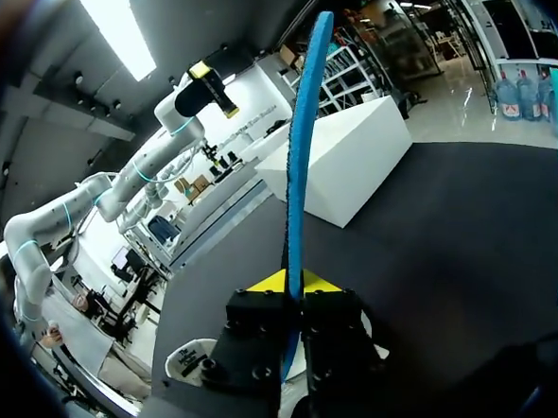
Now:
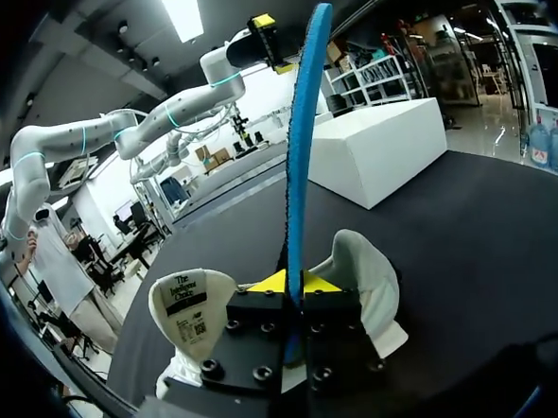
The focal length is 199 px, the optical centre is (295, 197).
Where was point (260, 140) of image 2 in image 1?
[234, 159]
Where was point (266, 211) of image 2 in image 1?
[252, 242]
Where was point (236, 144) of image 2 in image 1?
[212, 168]
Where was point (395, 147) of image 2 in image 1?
[357, 160]
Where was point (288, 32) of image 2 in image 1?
[239, 46]
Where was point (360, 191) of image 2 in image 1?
[330, 213]
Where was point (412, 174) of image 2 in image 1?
[381, 179]
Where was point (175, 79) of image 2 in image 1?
[139, 117]
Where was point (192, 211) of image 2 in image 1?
[184, 250]
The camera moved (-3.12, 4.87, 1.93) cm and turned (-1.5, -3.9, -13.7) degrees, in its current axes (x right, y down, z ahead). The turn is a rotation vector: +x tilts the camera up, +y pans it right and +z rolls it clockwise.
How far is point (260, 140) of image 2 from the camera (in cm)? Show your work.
Match in image 1: (234, 159)
Lens distortion: small
Without the rotation = (234, 159) rotated by (1.5, 3.9, 13.7) degrees = (259, 143)
Parallax in y = 143 − 140 = 3 px, too small to triangulate
Estimated depth ≈ 370.6 cm
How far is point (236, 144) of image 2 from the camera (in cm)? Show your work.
Match in image 1: (212, 168)
Lens distortion: too large to triangulate
Estimated depth ≈ 386.7 cm
